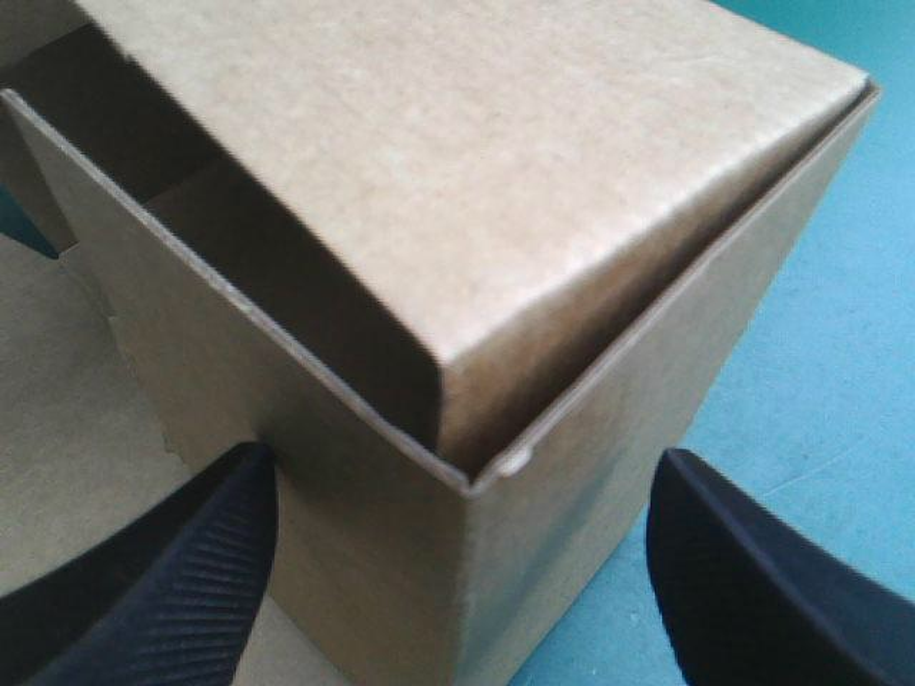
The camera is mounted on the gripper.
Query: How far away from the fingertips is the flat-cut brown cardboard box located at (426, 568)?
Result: Approximately 2.2 centimeters.
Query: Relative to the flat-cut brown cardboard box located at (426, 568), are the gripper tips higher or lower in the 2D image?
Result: Higher.
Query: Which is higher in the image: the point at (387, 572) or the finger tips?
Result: The finger tips.
